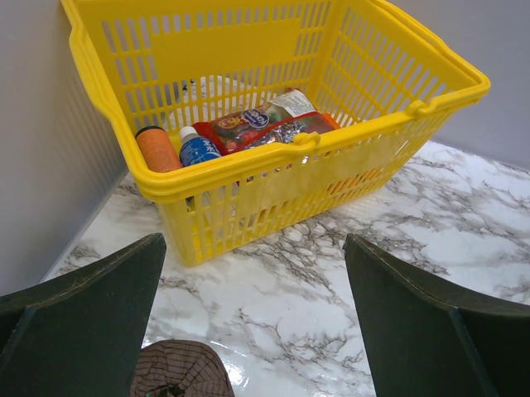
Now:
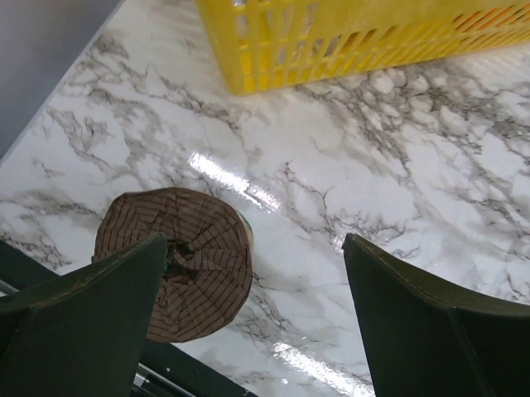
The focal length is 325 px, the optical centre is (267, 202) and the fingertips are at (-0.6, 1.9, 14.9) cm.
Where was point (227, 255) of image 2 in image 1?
[211, 385]
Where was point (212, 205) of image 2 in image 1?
[192, 347]
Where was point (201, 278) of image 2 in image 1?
out of view
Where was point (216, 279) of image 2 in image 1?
out of view
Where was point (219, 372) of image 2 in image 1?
out of view
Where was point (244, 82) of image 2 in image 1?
[196, 255]
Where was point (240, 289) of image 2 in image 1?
out of view
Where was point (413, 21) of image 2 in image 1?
[300, 193]
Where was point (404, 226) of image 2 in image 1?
[345, 335]
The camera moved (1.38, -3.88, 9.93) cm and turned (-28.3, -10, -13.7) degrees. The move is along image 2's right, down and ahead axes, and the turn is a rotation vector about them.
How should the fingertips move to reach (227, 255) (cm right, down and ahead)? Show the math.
Match in image 1: (211, 385)
Lens distortion: small
Without the rotation = (211, 385) rotated by (28.3, 10, 13.7) degrees = (254, 199)
Parallax in y = 199 - 255 = -56 px
Pixels from centre = 199 - 202 = -3 px
Depth = (focal length * move down - pixels from centre * move ahead) / parallax = (325 * (-3.88) - (-3) * 9.93) / (-56) = (-1261 - (-29.79)) / (-56) = -1231.21 / (-56) = 22.0 cm
Right of the camera = (x - centre x) * depth / focal length = (227 - 267) * 22.0 / 325 = -2.7 cm
Down from the camera = (y - centre y) * depth / focal length = (255 - 202) * 22.0 / 325 = 3.6 cm
Offset = (right, down, depth) - fingertips = (-2.7, 3.6, 22.0) - (-0.6, 1.9, 14.9) = (-2.1, 1.7, 7.1) cm
Is that point where the fingertips would close? no
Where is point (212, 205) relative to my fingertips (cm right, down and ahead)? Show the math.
Match in image 1: (192, 347)
Lens distortion: small
Without the rotation = (192, 347) rotated by (28.3, 10, 13.7) degrees = (243, 165)
Parallax in y = 165 - 205 = -40 px
Pixels from centre = 165 - 202 = -37 px
Depth = (focal length * move down - pixels from centre * move ahead) / parallax = (325 * (-3.88) - (-37) * 9.93) / (-40) = (-1261 - (-367.41)) / (-40) = -893.59 / (-40) = 22.3 cm
Right of the camera = (x - centre x) * depth / focal length = (212 - 267) * 22.3 / 325 = -3.8 cm
Down from the camera = (y - centre y) * depth / focal length = (205 - 202) * 22.3 / 325 = 0.2 cm
Offset = (right, down, depth) - fingertips = (-3.8, 0.2, 22.3) - (-0.6, 1.9, 14.9) = (-3.2, -1.7, 7.4) cm
Is that point where the fingertips would close? no
